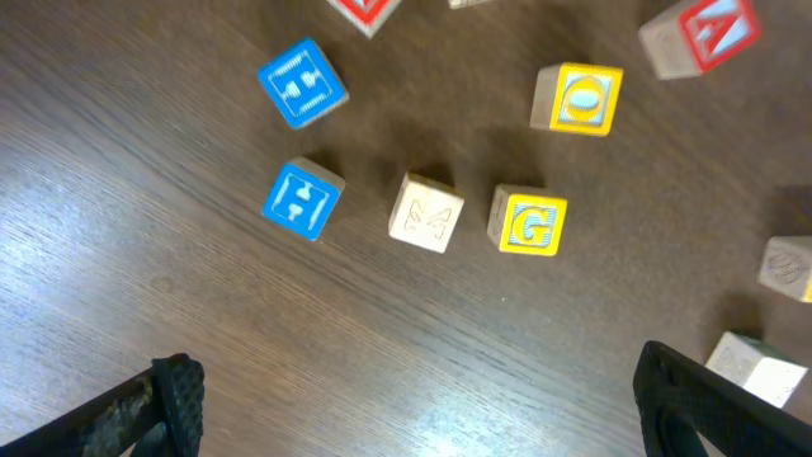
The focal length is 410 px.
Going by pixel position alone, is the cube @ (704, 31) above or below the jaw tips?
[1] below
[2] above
2
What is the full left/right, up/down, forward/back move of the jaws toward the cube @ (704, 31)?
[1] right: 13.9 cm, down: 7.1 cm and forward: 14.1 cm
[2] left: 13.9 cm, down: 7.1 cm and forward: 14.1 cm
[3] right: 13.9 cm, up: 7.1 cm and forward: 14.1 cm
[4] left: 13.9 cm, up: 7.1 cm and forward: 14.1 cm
3
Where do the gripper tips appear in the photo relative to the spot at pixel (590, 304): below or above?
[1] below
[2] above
1
